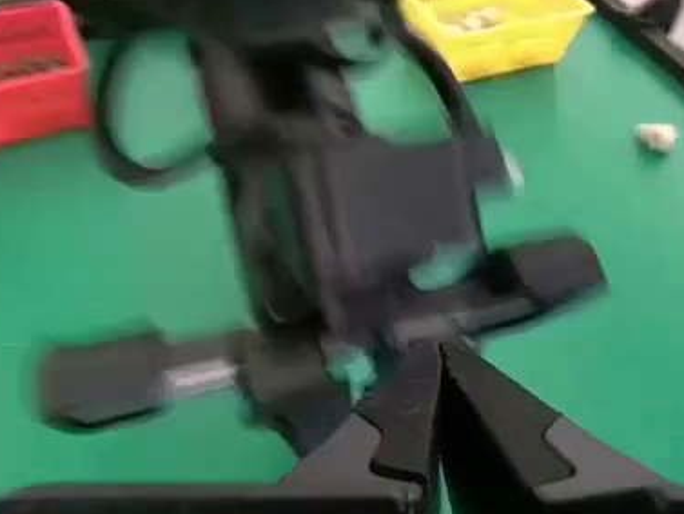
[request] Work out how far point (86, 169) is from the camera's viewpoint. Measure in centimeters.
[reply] 47 centimeters
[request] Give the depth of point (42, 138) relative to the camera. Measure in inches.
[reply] 19 inches
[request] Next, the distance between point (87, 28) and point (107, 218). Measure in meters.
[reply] 0.25 meters
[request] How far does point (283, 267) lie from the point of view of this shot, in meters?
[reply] 0.19 meters
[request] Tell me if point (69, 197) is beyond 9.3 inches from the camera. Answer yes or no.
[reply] yes
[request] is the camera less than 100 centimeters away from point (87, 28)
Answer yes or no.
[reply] yes
